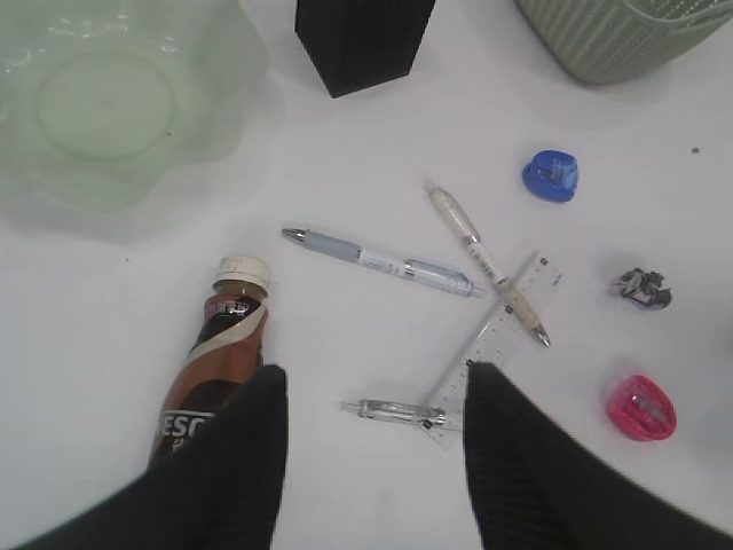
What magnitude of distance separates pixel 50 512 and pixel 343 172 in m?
0.279

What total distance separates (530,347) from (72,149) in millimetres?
343

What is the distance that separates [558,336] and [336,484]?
0.187 m

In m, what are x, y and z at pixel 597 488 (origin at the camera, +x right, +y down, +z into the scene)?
(0.030, 0.030, 0.074)

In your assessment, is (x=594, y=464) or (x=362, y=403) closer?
(x=594, y=464)

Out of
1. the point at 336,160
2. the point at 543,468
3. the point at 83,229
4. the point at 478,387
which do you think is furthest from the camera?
the point at 336,160

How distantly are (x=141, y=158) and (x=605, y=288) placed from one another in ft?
1.152

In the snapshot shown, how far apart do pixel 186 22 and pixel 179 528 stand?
422mm

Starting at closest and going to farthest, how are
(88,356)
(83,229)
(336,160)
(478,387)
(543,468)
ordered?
(543,468), (478,387), (88,356), (83,229), (336,160)

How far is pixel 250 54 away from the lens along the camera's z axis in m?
0.391

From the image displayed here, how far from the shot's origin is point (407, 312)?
1.284ft

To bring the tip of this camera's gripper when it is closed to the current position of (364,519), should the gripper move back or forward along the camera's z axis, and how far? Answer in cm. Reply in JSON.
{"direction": "forward", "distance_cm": 21.7}

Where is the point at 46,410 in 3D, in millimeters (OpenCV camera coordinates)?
(-185, 89, 327)

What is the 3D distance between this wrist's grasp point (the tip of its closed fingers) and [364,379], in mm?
253

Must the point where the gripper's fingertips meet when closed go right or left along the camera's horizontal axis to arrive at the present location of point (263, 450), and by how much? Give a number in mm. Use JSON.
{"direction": "left", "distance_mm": 20}

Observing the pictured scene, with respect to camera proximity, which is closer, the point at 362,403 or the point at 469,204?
the point at 362,403

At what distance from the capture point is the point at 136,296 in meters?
0.361

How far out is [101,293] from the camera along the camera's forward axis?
0.357 metres

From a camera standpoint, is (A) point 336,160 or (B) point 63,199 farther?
(A) point 336,160

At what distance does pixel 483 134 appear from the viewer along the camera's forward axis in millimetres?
461

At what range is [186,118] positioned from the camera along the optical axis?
41.4 cm

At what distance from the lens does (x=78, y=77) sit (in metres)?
0.406

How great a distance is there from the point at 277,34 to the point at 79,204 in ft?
0.672

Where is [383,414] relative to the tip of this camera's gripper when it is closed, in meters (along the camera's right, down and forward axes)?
(0.007, 0.068, 0.234)

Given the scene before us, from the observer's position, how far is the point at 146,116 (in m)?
0.407

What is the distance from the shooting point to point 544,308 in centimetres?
41.2

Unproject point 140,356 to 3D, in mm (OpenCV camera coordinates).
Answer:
(-139, 62, 348)
